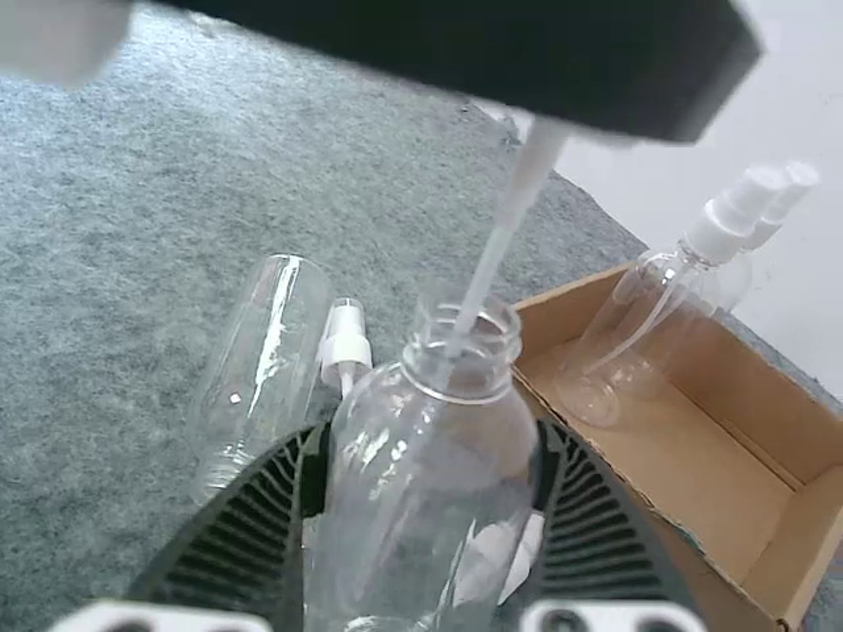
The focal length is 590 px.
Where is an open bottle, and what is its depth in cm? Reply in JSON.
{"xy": [424, 500], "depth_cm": 11.4}
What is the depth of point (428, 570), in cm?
12.0
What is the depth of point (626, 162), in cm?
49.7
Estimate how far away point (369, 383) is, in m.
0.122
